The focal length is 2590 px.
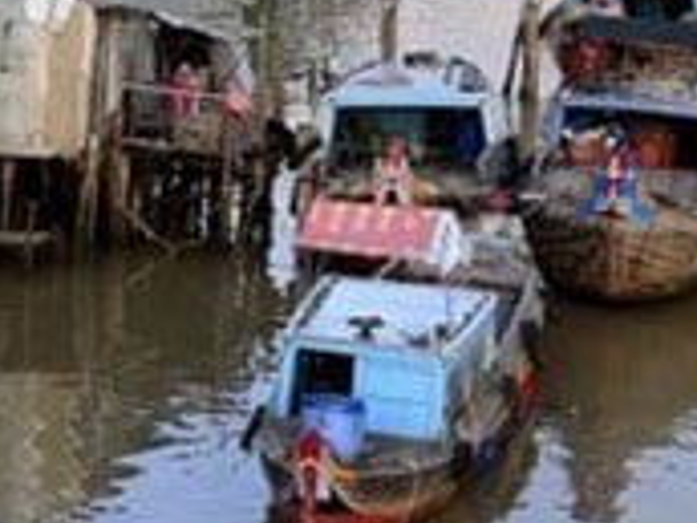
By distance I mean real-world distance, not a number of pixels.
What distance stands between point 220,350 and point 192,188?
165 inches

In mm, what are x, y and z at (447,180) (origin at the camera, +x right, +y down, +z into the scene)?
(1069, -880, 28263)

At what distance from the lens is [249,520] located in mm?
19806

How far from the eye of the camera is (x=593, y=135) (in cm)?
2991

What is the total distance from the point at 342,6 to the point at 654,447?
29.2 m

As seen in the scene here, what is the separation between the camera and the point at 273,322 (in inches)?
1040

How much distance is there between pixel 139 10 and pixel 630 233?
18.5 feet

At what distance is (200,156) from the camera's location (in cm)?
2809

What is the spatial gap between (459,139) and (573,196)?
2.00 m

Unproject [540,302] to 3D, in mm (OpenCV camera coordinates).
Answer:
(1850, 390, 25291)

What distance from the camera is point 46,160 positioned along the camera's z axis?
27.4 meters

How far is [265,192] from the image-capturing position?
2927cm

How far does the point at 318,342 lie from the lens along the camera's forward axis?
19871 millimetres

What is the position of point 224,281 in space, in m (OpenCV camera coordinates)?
(-1.33, 0.22, 27.78)

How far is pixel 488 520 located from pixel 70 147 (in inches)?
322

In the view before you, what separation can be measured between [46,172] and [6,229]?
92cm

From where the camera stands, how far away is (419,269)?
75.8 feet

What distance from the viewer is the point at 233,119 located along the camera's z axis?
27928mm
